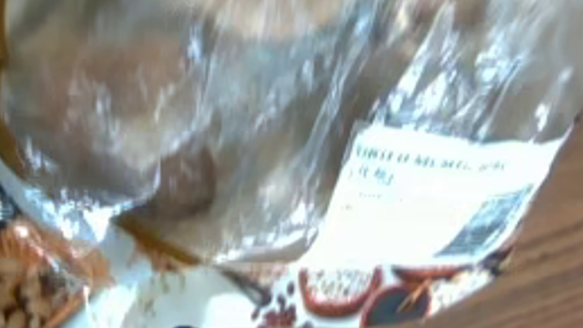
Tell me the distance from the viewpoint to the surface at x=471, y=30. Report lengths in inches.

4.9 in

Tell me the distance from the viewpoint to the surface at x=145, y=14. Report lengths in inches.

4.3 in

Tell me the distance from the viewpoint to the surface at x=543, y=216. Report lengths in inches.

8.5 in

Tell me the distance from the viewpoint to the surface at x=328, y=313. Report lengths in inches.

6.1 in

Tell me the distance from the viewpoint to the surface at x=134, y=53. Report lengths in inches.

4.4 in

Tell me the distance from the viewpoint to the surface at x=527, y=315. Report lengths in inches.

9.8 in

